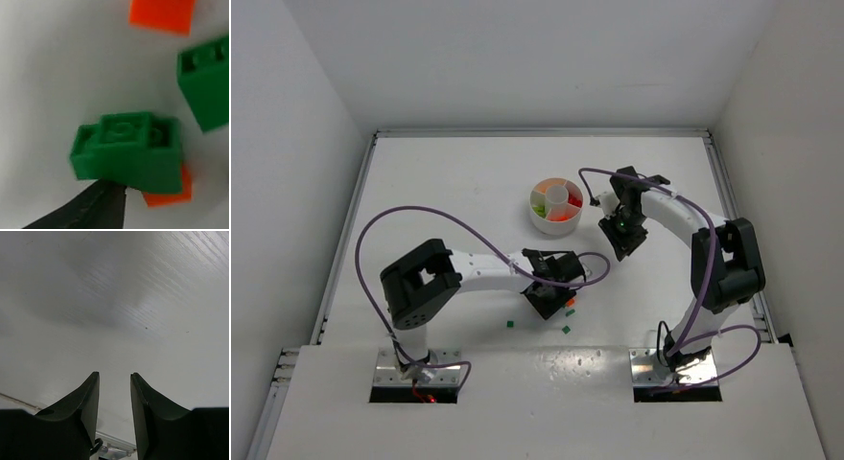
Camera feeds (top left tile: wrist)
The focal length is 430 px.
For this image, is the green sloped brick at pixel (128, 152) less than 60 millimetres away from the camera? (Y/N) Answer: N
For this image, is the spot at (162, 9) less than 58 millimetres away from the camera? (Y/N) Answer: N
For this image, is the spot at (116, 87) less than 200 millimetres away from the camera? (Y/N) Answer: Y
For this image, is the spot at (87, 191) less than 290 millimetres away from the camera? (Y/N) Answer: Y
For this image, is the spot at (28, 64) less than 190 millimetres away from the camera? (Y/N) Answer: Y
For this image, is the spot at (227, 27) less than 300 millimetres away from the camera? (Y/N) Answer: Y
